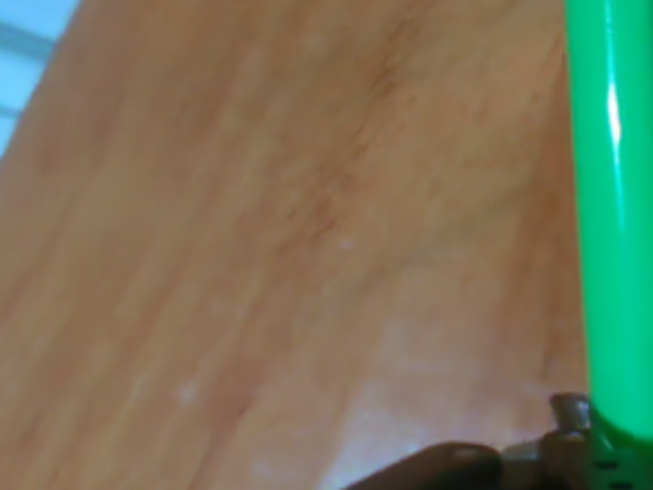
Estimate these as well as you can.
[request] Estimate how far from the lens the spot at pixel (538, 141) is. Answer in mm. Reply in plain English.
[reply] In camera coordinates, the spot at pixel (538, 141) has a depth of 310 mm.
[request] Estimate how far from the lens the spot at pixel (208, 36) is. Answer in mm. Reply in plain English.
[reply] In camera coordinates, the spot at pixel (208, 36) has a depth of 346 mm.
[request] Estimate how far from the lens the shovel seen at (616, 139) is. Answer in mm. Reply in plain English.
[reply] In camera coordinates, the shovel seen at (616, 139) has a depth of 165 mm.
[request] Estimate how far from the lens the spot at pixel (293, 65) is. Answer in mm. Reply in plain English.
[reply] In camera coordinates, the spot at pixel (293, 65) has a depth of 336 mm.
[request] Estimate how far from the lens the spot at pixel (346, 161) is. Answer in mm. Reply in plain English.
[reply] In camera coordinates, the spot at pixel (346, 161) has a depth of 324 mm.
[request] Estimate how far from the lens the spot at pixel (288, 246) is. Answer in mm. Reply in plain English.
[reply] In camera coordinates, the spot at pixel (288, 246) has a depth of 322 mm.
